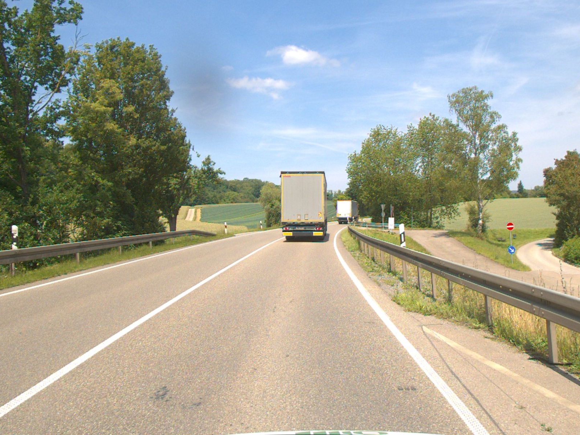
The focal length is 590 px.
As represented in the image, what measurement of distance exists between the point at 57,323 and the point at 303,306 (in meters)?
3.85

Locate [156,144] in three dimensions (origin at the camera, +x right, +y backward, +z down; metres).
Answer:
(-6.99, -30.95, -3.66)

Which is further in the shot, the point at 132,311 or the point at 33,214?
the point at 33,214

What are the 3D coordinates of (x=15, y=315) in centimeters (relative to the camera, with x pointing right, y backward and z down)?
(-426, -924, 145)

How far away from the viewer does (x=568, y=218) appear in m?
57.4

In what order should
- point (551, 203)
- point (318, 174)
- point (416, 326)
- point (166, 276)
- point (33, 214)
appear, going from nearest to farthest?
point (416, 326), point (166, 276), point (33, 214), point (318, 174), point (551, 203)

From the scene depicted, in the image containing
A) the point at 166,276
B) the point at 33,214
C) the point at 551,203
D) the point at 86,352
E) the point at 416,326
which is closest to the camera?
the point at 86,352

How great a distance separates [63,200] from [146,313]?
15.0m

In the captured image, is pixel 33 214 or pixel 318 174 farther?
pixel 318 174

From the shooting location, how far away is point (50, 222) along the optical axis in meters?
22.5

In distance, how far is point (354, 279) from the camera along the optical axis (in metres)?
14.3

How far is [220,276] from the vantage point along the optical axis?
49.8ft

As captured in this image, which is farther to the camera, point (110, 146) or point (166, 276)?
point (110, 146)

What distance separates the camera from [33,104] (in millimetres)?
23771

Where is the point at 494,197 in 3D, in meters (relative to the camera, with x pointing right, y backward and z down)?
(21.64, -61.29, -1.98)

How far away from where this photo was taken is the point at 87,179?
24.9 m

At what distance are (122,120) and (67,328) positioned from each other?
25.2 m

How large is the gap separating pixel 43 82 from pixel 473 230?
59.7 m

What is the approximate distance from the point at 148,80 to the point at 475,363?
28.5m

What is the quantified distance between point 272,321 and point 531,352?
3.64 meters

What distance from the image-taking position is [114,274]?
15933 millimetres

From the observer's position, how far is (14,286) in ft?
43.2

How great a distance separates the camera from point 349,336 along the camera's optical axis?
752 centimetres
